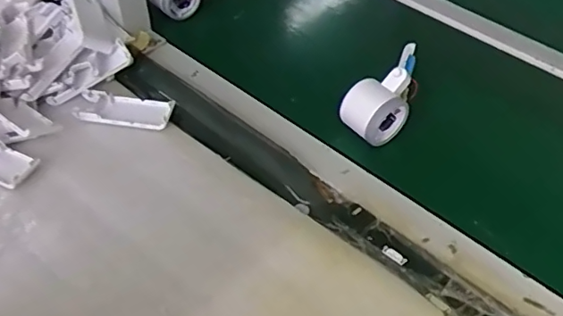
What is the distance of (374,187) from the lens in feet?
1.82

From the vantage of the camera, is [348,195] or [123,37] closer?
[348,195]

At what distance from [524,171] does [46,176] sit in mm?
623

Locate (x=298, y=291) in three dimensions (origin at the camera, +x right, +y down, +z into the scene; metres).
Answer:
(0.015, 0.112, 0.452)

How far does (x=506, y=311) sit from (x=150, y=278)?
315mm

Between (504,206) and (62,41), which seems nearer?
(62,41)

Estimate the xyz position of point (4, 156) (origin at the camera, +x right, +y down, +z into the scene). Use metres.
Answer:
(-0.277, -0.001, 0.540)

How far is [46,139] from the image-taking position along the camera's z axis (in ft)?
1.83

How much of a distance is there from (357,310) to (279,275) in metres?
0.07

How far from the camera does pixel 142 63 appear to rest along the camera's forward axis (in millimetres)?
641

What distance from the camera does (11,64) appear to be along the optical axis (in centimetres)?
57.6

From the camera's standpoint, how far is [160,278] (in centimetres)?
48.3

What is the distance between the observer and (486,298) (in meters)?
0.47

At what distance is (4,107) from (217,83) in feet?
0.77

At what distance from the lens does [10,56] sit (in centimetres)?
57.7

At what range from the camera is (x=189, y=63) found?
66.3cm

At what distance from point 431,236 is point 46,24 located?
1.607 ft

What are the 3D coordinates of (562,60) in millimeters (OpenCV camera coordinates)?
(362, -126, 695)

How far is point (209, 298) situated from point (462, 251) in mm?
239

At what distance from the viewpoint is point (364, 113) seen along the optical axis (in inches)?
22.16

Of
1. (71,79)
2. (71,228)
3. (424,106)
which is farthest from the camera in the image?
(424,106)

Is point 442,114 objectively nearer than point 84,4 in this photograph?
No

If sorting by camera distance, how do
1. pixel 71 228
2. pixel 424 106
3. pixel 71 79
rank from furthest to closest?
pixel 424 106, pixel 71 79, pixel 71 228
